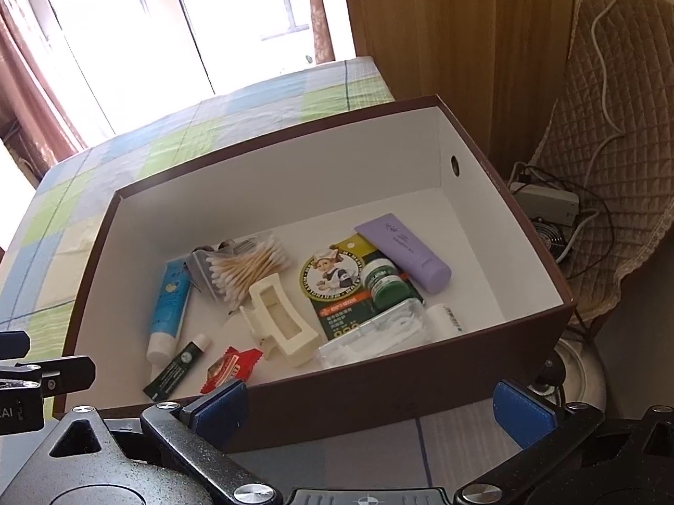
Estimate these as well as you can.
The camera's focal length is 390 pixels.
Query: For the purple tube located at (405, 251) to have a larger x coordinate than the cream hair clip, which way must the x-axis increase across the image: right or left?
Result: right
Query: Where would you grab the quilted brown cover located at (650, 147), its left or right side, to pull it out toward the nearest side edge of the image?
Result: right
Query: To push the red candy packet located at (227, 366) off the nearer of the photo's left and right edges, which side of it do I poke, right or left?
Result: right
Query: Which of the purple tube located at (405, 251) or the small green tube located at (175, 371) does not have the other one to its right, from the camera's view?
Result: the purple tube
